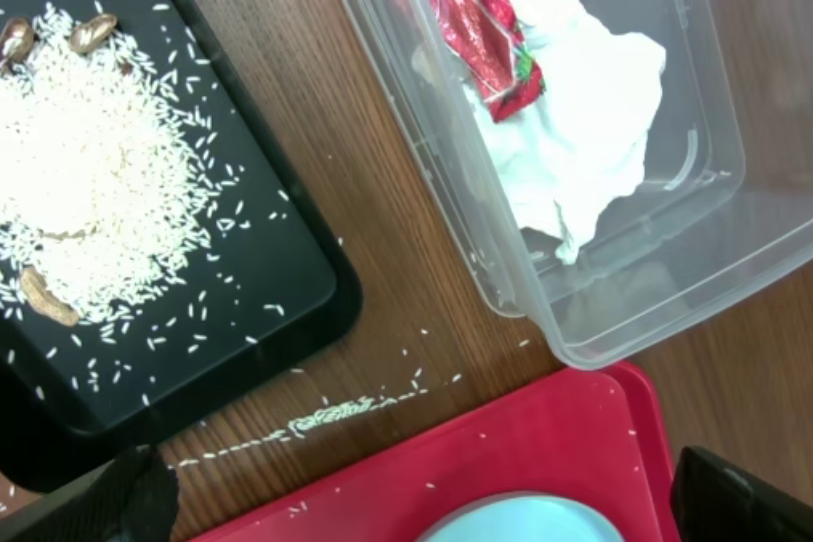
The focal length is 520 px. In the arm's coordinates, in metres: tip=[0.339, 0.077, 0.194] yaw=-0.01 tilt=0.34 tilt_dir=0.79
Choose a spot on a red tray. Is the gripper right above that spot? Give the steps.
Red tray: pixel (563, 440)
Going straight down, the gripper lands at: (334, 273)
Gap right in the picture: about 0.150 m
Gap up in the picture: about -0.120 m
Picture right, in the arm's axes = (cos(yaw), sin(yaw)) = (cos(-0.01), sin(-0.01)) = (1.000, -0.010)
Picture up, in the arm's axes = (-sin(yaw), cos(yaw)) = (0.010, 1.000)
Move = gap right * picture right + gap up * picture up = 0.150 * (1.000, -0.010) + (-0.120) * (0.010, 1.000) = (0.149, -0.121) m
Target = tip + move = (0.339, 0.077) + (0.149, -0.121) = (0.488, -0.044) m
Length of the move = sqrt(0.149^2 + (-0.121)^2) = 0.192 m
Lined up (within 0.02 m)? 0.192 >= 0.02, so no
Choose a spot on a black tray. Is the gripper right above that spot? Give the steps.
Black tray: pixel (47, 438)
Going straight down, the gripper lands at: (334, 273)
Gap right in the picture: about -0.150 m
Gap up in the picture: about -0.080 m
Picture right, in the arm's axes = (cos(yaw), sin(yaw)) = (cos(-0.01), sin(-0.01)) = (1.000, -0.010)
Picture up, in the arm's axes = (-sin(yaw), cos(yaw)) = (0.010, 1.000)
Move = gap right * picture right + gap up * picture up = -0.150 * (1.000, -0.010) + (-0.080) * (0.010, 1.000) = (-0.151, -0.079) m
Target = tip + move = (0.339, 0.077) + (-0.151, -0.079) = (0.188, -0.002) m
Length of the move = sqrt((-0.151)^2 + (-0.079)^2) = 0.170 m
Lined up (within 0.02 m)? 0.170 >= 0.02, so no
